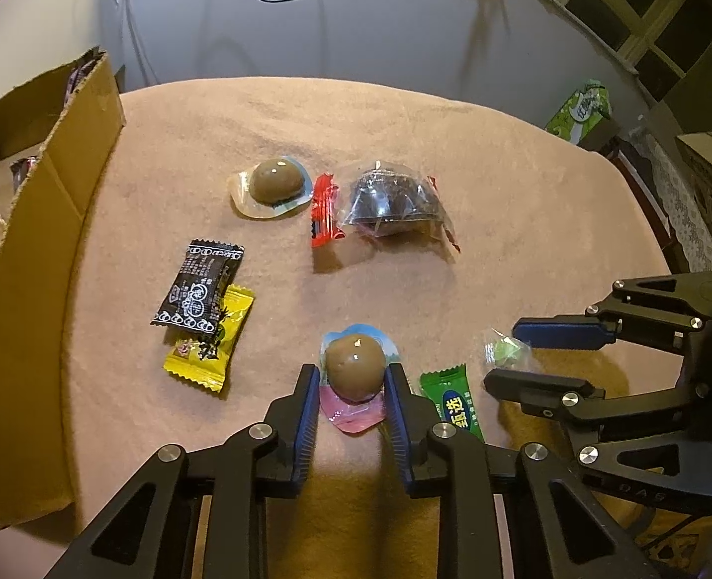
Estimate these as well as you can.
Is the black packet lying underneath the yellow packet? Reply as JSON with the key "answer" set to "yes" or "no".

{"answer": "no"}

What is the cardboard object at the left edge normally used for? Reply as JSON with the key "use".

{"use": "holding and carrying items"}

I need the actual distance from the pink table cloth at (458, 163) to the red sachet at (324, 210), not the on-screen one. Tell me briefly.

They're about 4.9 inches apart.

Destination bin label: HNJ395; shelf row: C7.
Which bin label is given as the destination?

The destination bin label is HNJ395.

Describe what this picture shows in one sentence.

Robot grippers reach over a cloth-covered table scattered with small wrapped snacks, with a cardboard box standing at the left.

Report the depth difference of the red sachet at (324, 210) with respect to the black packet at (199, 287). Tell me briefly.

About 0.8 inches.

